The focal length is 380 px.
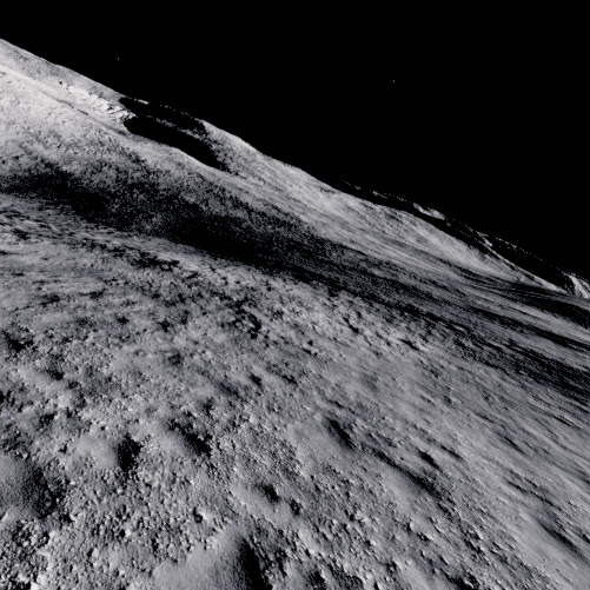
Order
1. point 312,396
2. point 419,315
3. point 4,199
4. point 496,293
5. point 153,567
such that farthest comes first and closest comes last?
point 496,293 → point 4,199 → point 419,315 → point 312,396 → point 153,567

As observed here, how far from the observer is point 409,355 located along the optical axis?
17.2 metres

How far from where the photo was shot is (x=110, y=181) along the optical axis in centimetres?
7552

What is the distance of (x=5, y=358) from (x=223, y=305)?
385 inches

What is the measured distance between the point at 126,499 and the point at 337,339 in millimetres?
12328

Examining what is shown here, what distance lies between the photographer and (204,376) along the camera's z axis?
815cm

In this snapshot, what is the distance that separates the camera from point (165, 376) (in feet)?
24.8

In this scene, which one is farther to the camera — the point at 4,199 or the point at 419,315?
the point at 4,199

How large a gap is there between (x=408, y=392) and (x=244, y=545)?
8.70 m

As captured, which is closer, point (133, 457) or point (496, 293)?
point (133, 457)

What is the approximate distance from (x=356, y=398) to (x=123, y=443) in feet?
20.1

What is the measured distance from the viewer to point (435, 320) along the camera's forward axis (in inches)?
1196

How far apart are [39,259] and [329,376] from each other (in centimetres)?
1194

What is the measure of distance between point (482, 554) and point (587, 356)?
32.4 meters

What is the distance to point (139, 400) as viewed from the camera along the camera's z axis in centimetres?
631

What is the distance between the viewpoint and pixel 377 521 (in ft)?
16.8

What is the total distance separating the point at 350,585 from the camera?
3.90 metres

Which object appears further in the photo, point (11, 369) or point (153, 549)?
point (11, 369)

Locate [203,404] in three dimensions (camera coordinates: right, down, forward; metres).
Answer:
(-1.72, 2.08, 6.88)

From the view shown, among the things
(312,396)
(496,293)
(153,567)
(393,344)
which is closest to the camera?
(153,567)

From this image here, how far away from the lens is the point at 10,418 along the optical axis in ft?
15.9

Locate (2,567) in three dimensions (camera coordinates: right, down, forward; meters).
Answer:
(-2.48, 2.32, 3.00)

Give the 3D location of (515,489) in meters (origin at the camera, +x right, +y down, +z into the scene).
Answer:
(4.55, 4.04, 7.50)
